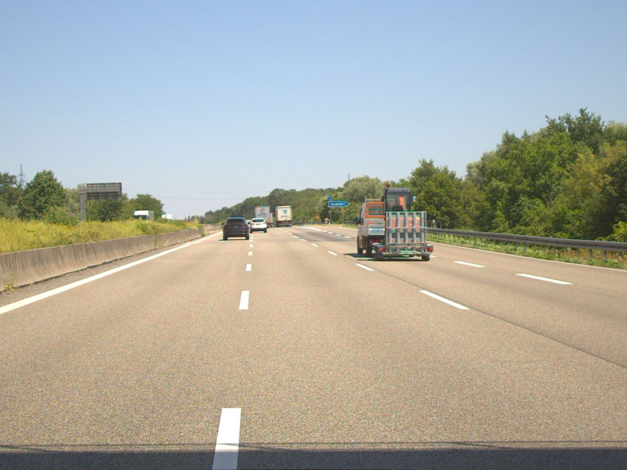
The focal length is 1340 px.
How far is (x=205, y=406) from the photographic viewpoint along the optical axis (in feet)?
36.0

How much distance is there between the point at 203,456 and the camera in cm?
870

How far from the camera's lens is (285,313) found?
21.9 m

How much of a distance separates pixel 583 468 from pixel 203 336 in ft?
32.2

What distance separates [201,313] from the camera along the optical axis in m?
22.0

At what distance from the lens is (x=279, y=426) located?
32.7ft

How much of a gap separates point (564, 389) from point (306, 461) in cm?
430

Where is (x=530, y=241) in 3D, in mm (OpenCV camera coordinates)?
(10197, 301, 63266)

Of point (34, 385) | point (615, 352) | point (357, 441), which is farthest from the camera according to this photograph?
point (615, 352)

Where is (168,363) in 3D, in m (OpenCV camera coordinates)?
(-1.56, 1.36, 14.38)

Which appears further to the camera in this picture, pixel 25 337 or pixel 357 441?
pixel 25 337

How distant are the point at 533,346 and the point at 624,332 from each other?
258 cm

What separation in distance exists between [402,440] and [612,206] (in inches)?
2073

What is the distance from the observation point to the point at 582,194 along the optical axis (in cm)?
6614

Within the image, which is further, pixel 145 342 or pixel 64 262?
pixel 64 262

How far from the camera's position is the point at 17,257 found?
28.3 meters

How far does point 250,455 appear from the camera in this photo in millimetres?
8766

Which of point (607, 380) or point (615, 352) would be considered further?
point (615, 352)

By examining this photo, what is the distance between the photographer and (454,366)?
46.5 ft

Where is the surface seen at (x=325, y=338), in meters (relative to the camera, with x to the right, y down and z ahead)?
(0.15, 1.33, 17.45)

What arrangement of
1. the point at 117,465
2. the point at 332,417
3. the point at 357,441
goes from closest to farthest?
the point at 117,465 < the point at 357,441 < the point at 332,417

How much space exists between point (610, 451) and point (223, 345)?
25.6 feet

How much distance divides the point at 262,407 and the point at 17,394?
230 cm
